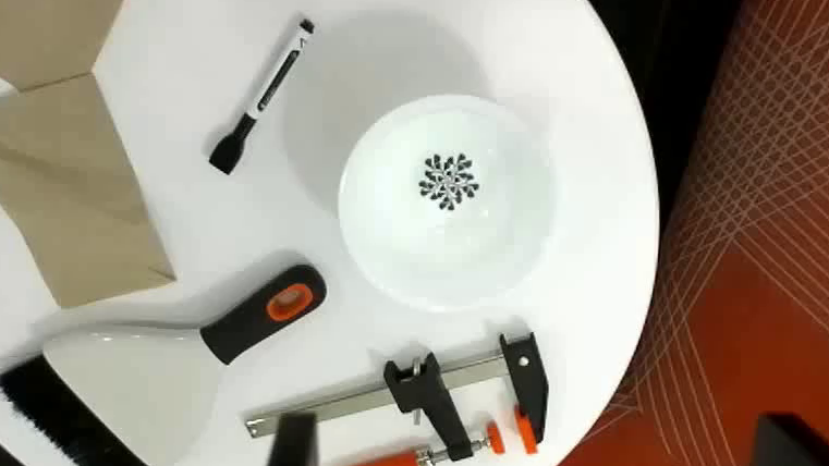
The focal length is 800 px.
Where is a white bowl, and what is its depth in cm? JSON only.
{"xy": [445, 206], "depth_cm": 58.3}
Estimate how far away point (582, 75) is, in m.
0.539
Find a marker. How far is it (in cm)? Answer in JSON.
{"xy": [227, 155], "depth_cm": 56.9}
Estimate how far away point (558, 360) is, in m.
0.646
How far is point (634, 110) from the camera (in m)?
0.549
